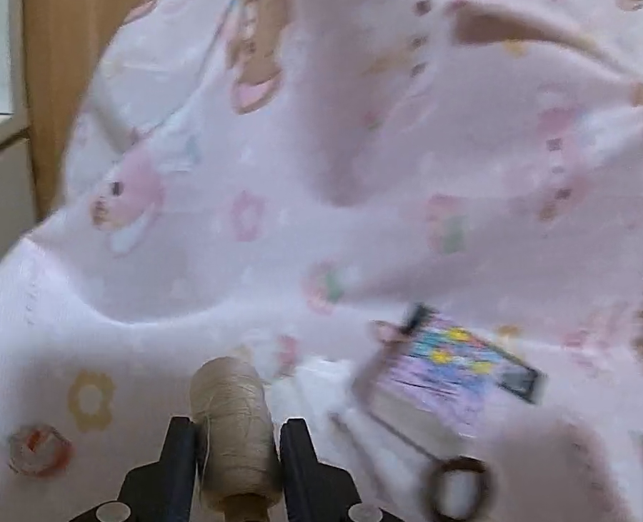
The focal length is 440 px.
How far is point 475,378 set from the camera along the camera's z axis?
210 millimetres

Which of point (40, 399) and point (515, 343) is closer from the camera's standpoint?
point (40, 399)

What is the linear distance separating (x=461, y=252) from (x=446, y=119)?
0.076 metres

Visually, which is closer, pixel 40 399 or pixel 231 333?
pixel 40 399

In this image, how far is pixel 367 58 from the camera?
0.666ft

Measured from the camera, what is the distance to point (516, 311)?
0.930ft

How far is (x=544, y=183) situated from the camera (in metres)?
0.228

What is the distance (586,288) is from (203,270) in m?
0.261

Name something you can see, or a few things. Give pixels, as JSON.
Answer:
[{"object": "beige thread spool", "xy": [235, 412]}]

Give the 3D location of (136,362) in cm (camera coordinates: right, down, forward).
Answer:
(-9.1, 5.0, 20.0)

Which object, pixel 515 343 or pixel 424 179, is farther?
pixel 515 343

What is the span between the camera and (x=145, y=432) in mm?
170

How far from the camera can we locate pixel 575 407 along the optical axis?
25.5 centimetres

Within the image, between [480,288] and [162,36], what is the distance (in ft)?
0.929

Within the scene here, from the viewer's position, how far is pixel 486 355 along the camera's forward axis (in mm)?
229

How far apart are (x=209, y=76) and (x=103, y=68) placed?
0.151m

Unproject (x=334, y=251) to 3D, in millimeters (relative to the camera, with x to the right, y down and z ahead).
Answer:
(8, -6, 257)

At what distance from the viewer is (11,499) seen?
0.403ft
